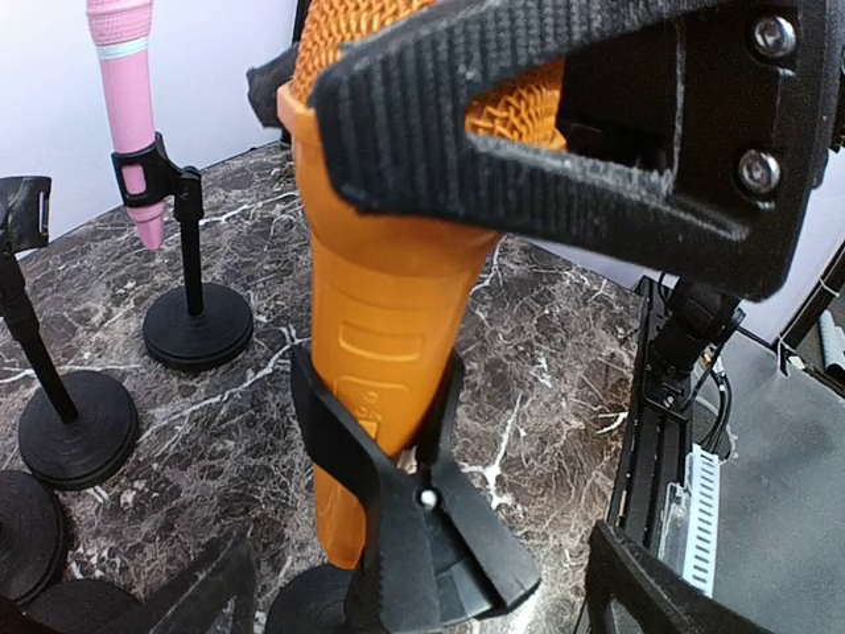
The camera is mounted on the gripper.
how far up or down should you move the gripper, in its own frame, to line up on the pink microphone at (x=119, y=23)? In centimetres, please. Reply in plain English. Relative to where the jaws point in the wrist view, the pink microphone at (x=119, y=23) is 17.1 cm up.
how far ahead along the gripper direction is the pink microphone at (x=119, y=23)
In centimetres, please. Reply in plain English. Projected onto the approach axis, the distance from the fingertips to the pink microphone at (x=119, y=23) comes to 18.3 cm.
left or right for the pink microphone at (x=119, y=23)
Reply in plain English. To grasp the pink microphone at (x=119, y=23), the jaws have to slide left.
